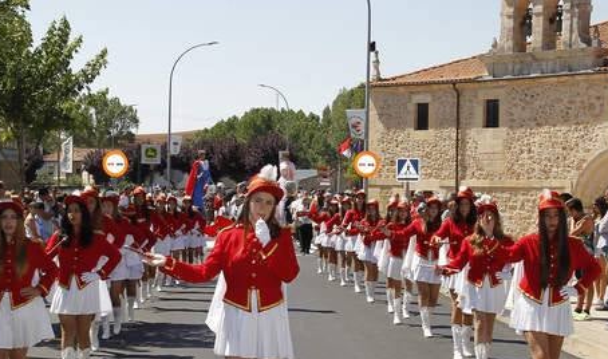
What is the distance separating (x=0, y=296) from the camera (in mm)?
9127

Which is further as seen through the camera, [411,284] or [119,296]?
[411,284]

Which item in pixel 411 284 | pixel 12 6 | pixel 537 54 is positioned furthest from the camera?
pixel 537 54

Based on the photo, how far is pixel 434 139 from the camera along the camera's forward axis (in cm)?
5294

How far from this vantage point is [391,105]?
54.8m

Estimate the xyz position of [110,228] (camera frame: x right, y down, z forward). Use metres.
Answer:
(-2.37, 0.60, 13.62)

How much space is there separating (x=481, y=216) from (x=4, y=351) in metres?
5.36

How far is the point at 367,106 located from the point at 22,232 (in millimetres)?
28266

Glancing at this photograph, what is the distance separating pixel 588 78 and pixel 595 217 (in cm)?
2756

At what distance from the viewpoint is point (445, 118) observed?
52685 millimetres

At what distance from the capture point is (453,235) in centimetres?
1337

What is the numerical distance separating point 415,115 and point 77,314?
1719 inches

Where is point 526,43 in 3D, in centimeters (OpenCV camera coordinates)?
(997, -607, 5097)

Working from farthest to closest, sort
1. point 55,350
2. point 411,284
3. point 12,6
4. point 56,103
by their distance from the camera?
1. point 56,103
2. point 411,284
3. point 12,6
4. point 55,350

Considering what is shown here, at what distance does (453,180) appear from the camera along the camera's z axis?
172 ft

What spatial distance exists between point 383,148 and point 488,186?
20.2ft

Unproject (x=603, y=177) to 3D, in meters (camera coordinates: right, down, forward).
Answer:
(12.51, -0.07, 47.49)

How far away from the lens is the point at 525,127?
49.7 meters

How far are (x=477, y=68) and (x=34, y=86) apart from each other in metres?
25.2

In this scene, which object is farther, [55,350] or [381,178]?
[381,178]

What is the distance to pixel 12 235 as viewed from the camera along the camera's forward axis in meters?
9.16

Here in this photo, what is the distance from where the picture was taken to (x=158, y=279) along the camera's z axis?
24.7 metres

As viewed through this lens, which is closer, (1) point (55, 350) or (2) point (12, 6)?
(1) point (55, 350)
